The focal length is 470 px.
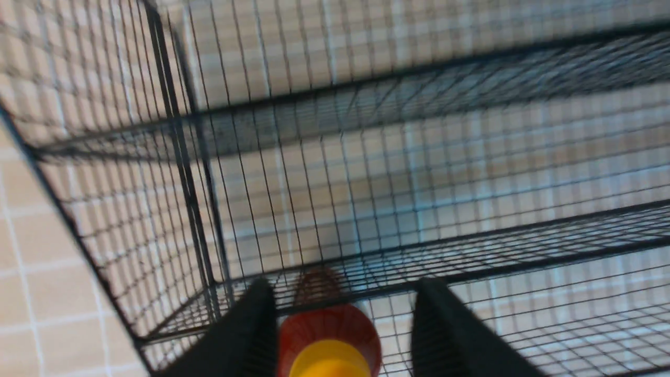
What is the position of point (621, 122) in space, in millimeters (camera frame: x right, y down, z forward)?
(202, -51, 337)

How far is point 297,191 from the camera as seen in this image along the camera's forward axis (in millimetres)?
331

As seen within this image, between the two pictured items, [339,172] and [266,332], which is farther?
[339,172]

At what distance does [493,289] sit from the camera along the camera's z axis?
13.51 inches

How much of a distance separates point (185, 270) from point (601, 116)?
313 mm

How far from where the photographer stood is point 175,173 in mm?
329

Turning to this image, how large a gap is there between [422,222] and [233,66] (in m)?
0.170

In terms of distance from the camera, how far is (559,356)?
349 millimetres

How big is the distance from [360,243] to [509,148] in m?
0.124

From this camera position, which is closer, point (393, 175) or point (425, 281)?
point (425, 281)

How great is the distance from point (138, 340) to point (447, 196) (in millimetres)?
223

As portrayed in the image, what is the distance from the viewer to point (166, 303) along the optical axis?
0.335 m

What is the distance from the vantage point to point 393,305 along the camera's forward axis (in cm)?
34.1

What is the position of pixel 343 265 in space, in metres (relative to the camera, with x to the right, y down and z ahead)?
(0.004, 0.049, 0.326)

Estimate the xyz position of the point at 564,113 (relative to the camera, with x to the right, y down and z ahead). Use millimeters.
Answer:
(160, -57, 335)

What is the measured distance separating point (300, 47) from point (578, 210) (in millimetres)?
227

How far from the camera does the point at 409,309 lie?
0.343 m

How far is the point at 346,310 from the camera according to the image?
219mm

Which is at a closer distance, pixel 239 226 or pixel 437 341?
pixel 437 341

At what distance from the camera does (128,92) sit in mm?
322
